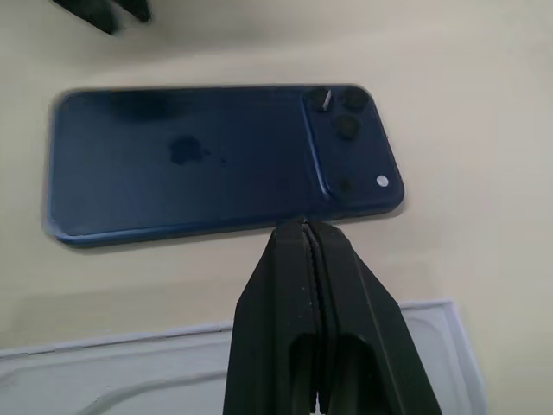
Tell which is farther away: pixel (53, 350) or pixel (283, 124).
Pixel (283, 124) is farther.
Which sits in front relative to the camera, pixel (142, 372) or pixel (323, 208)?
Pixel (142, 372) is closest.
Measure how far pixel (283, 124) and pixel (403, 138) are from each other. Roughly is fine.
About 7 cm.
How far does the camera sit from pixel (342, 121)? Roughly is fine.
Roughly 18 cm from the viewpoint.
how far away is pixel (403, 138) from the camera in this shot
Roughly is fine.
Maybe 20 cm.
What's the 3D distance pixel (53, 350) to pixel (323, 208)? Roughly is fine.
Best guess: 12 cm.
